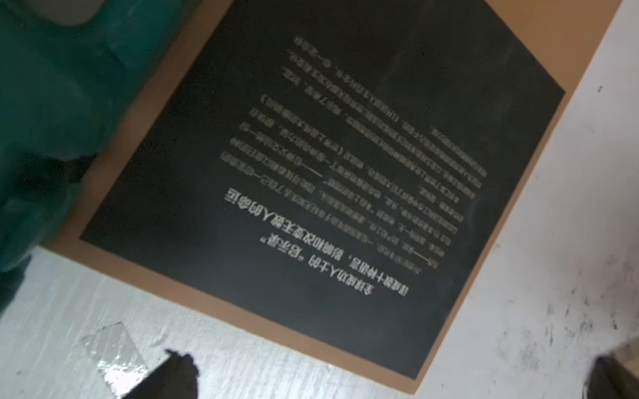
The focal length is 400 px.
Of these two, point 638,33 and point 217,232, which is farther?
point 638,33

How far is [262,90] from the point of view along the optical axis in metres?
0.132

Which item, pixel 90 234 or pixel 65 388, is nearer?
pixel 90 234

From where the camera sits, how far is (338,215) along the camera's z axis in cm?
14.9

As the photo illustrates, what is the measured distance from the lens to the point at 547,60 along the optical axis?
158 mm

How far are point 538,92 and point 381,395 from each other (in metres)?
0.152

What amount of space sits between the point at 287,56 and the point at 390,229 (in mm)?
72

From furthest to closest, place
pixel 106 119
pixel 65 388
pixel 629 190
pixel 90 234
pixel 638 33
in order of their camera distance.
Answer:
pixel 629 190
pixel 638 33
pixel 65 388
pixel 90 234
pixel 106 119

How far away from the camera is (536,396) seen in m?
0.232

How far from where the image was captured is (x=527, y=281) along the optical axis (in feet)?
0.686

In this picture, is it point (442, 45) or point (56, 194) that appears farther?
point (442, 45)

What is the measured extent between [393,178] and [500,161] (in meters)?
0.052

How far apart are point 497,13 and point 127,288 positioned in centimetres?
16.8

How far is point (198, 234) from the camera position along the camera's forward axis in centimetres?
13.8

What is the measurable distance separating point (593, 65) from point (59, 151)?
235 millimetres

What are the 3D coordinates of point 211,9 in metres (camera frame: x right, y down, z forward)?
(-0.032, -0.055, 0.123)

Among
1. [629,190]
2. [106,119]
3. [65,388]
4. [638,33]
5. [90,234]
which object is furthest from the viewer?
[629,190]

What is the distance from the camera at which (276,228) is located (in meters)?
0.144

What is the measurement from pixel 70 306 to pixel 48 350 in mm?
14

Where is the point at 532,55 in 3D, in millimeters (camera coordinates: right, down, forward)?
(95, -60, 156)

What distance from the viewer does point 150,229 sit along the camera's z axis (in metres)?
0.134

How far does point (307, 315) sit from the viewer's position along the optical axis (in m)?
0.154

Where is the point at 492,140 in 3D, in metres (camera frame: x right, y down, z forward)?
(0.076, -0.024, 0.159)
